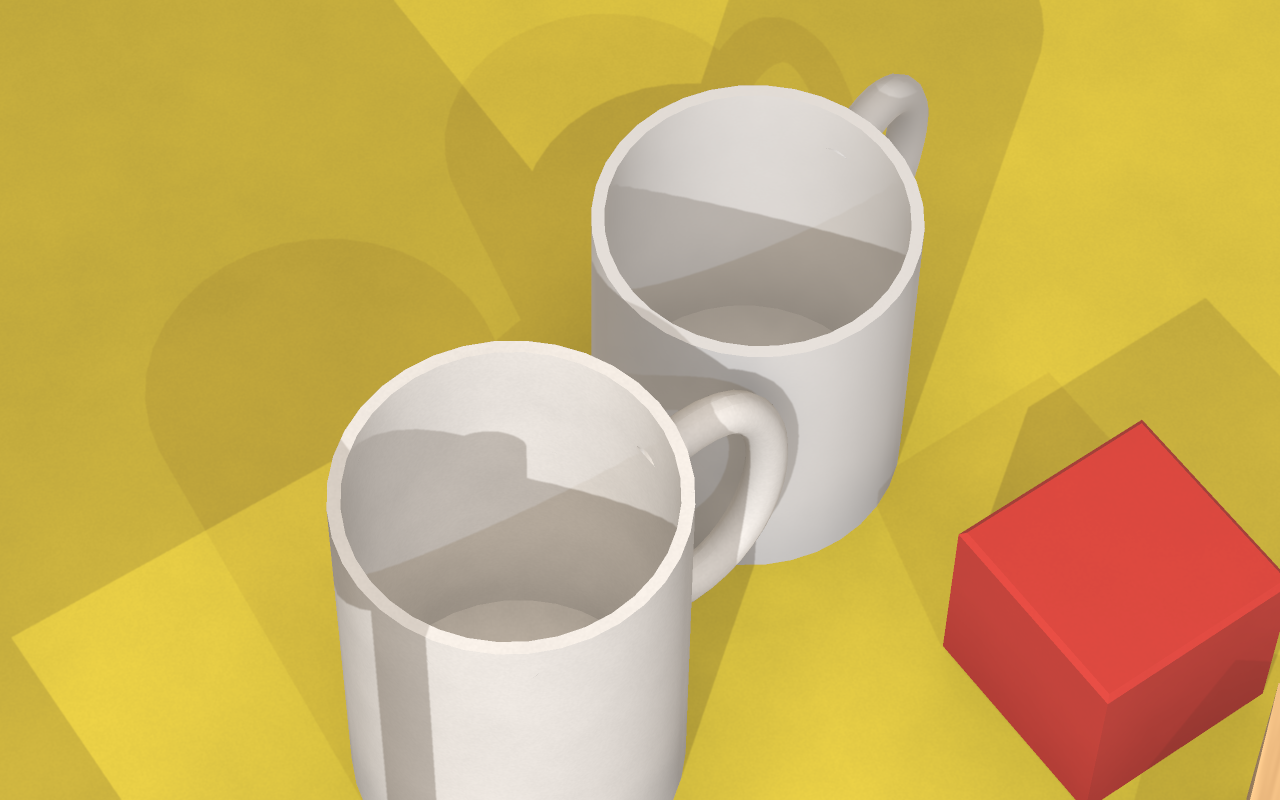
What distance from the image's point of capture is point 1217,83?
110.8 centimetres

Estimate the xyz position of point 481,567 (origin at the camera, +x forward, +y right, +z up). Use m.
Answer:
(1.001, -0.038, -0.040)

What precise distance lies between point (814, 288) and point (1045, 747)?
0.14m

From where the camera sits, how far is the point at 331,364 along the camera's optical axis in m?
1.06

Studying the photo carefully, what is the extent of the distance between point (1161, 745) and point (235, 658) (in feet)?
0.73

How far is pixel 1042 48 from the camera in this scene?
3.654 feet

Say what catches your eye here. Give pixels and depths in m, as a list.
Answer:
- block [1113, 613]: 0.957 m

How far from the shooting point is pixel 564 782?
935 millimetres

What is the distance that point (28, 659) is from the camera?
3.314 feet

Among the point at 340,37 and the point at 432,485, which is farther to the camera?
the point at 340,37

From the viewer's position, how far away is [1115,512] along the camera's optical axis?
972 millimetres

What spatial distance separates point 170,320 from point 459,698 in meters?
0.20

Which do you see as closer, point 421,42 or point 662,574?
point 662,574

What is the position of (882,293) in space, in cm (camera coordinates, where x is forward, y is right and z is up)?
(102.2, 5.9, 2.6)

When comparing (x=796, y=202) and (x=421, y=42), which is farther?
(x=421, y=42)

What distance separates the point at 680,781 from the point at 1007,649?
8.4 cm

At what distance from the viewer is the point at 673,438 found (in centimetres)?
91.3

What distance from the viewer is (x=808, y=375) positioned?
3.146 feet
